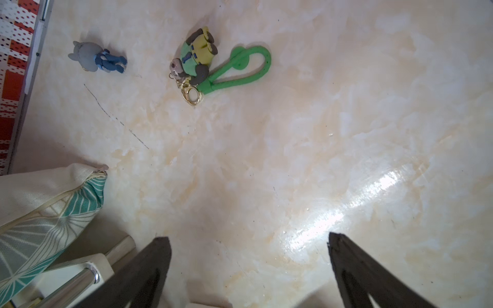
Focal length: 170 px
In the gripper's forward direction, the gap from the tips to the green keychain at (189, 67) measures 15.8cm.
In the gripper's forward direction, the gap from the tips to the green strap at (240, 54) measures 15.6cm.
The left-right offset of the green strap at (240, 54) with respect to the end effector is 1.0cm to the left.
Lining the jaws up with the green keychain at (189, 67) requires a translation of 7.1cm to the left and 7.9cm up.
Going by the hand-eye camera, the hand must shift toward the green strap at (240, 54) up.
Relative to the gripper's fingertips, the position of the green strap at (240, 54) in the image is higher.
